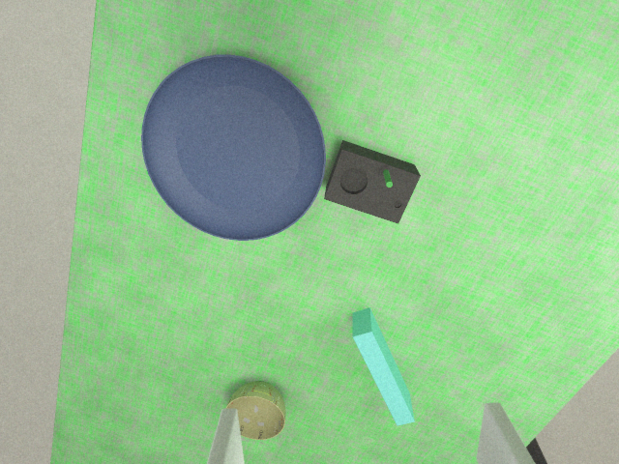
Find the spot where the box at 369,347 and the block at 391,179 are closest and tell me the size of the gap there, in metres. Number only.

0.15

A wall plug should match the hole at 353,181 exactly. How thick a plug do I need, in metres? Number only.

0.03

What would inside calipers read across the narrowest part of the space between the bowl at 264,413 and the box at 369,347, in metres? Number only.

0.15

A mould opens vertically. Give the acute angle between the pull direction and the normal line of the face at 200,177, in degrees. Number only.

0

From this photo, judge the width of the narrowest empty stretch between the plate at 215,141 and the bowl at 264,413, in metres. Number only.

0.24

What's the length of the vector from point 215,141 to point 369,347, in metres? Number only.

0.32

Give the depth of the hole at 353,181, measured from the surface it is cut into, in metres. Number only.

0.01

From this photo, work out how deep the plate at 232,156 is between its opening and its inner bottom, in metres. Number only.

0.02

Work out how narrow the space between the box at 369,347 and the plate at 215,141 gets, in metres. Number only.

0.16

